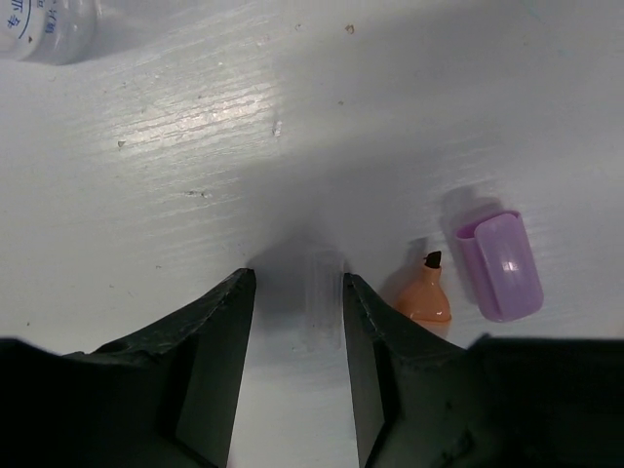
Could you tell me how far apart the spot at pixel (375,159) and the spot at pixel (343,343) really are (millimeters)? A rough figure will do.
Close to 77 millimeters.

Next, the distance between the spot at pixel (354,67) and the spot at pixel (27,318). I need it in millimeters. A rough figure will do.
Looks like 164 millimeters.

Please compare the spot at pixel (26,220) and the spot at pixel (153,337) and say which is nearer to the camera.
the spot at pixel (153,337)

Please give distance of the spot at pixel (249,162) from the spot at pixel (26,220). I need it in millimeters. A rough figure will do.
It's about 89 millimeters.

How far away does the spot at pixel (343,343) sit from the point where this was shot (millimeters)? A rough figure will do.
Depth: 161 millimeters.

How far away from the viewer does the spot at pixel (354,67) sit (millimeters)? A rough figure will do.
Roughly 126 millimeters.

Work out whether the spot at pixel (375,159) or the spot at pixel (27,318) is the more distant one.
The spot at pixel (27,318).

